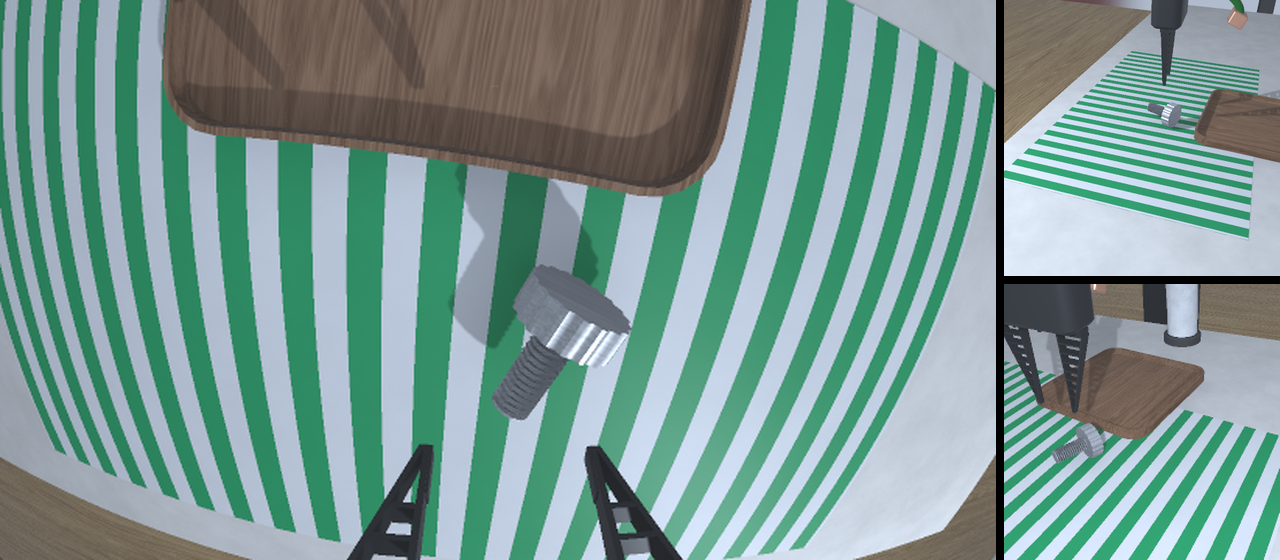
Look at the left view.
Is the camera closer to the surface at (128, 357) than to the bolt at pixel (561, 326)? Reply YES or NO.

NO

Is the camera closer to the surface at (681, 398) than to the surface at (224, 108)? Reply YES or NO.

NO

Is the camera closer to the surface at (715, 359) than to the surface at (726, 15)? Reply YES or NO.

NO

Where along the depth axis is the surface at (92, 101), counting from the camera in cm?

18.0

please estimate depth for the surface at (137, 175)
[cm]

19.7

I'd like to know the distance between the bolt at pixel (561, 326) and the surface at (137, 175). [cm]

22.4

